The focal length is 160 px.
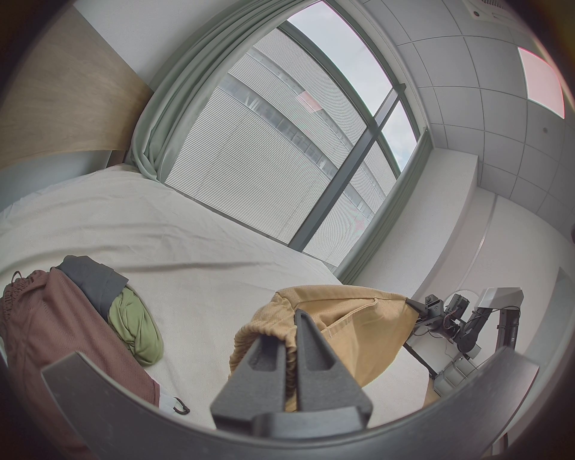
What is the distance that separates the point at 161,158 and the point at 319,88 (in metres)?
1.370

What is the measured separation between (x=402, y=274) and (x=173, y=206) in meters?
2.357

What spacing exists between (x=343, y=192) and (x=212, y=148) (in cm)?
125.4

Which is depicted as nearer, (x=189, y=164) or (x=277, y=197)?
(x=189, y=164)

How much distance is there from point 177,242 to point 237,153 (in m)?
0.819

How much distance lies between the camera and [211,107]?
2.672 ft

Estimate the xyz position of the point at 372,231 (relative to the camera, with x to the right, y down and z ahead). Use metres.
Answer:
(1.074, 0.018, 1.781)

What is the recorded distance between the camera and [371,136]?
1365 millimetres

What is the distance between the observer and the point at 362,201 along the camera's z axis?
5.533 ft

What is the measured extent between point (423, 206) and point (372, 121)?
4.374 ft

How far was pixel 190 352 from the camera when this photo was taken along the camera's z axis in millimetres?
221

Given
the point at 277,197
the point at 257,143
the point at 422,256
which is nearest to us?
the point at 257,143

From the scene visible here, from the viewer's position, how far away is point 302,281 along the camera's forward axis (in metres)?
0.892

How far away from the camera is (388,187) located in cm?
182.2

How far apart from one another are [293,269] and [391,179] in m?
1.871

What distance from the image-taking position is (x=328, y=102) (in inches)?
44.96

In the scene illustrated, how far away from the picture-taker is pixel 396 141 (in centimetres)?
161.9

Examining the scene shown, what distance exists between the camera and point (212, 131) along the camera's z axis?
89.0 cm

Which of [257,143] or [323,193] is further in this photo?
[323,193]

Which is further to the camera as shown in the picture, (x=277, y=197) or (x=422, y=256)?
(x=422, y=256)

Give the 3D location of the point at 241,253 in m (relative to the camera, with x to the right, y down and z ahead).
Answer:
(-0.222, 0.115, 0.753)

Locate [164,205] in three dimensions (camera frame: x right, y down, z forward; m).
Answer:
(-0.592, -0.119, 0.630)

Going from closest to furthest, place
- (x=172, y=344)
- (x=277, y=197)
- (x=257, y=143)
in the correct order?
(x=172, y=344) → (x=257, y=143) → (x=277, y=197)
